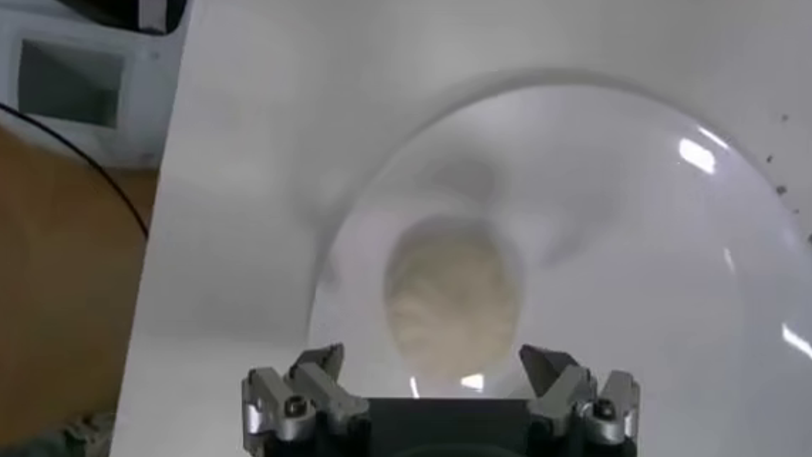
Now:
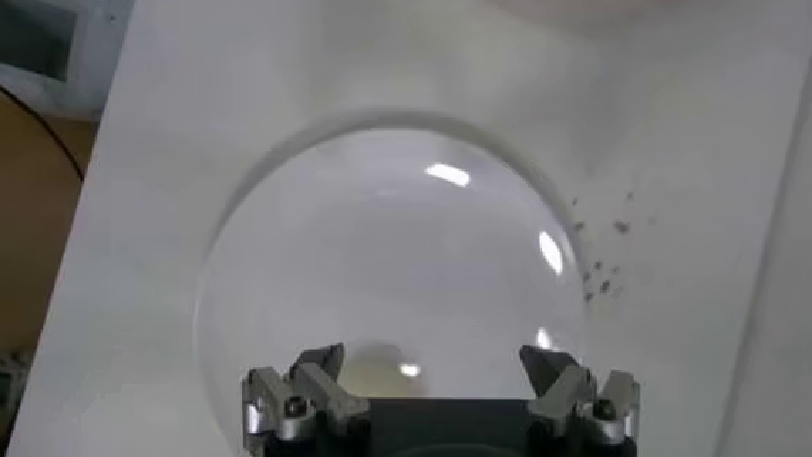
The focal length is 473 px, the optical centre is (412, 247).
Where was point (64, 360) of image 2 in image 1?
[150, 435]
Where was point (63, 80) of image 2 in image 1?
[113, 127]
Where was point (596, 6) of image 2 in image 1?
out of view
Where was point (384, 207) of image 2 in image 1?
[529, 194]
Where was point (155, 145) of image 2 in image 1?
[236, 151]
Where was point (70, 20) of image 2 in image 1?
[116, 65]
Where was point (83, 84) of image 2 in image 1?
[133, 128]
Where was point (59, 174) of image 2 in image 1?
[115, 227]
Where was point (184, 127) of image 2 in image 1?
[268, 124]
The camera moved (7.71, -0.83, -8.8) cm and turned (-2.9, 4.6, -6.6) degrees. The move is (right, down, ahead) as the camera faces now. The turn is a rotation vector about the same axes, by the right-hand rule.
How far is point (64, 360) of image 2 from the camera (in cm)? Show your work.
In image 1: (150, 435)
Lens distortion: small
Corrected for the turn = (150, 435) rotated by (2.9, -4.6, 6.6) degrees = (84, 382)
Parallax in y = 382 − 360 = 22 px
Pixels from centre = 382 − 247 = 135 px
Depth = (focal length × move down − pixels from centre × move ahead) / parallax = (473 × (-0.83) − 135 × (-8.8)) / 22 = (-392.59 − (-1188)) / 22 = 795.41 / 22 = 36.2 cm
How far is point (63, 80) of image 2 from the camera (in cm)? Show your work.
In image 1: (113, 127)
Lens distortion: small
Corrected for the turn = (113, 127) rotated by (2.9, -4.6, 6.6) degrees = (70, 55)
Parallax in y = 55 − 80 = -25 px
Pixels from centre = 55 − 247 = -192 px
Depth = (focal length × move down − pixels from centre × move ahead) / parallax = (473 × (-0.83) − (-192) × (-8.8)) / (-25) = (-392.59 − 1689.6) / (-25) = -2082.19 / (-25) = 83.3 cm
